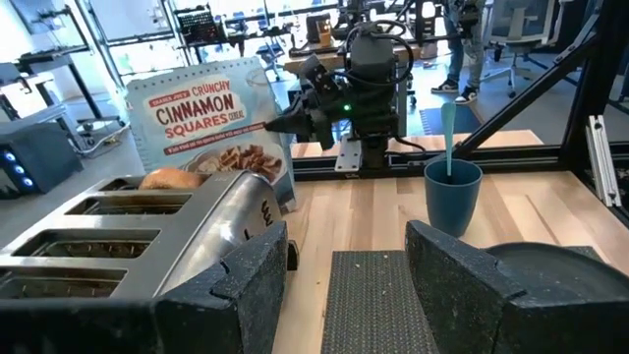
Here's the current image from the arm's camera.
Query: Tell me how far into the scene point (85, 185) sits, measured from the camera.
Result: 8.9ft.
Query: Find the distance between point (298, 130) and the camera.
Result: 1.7ft.
Query: Pick the farther one: point (25, 52) or point (195, 48).
Result: Point (195, 48).
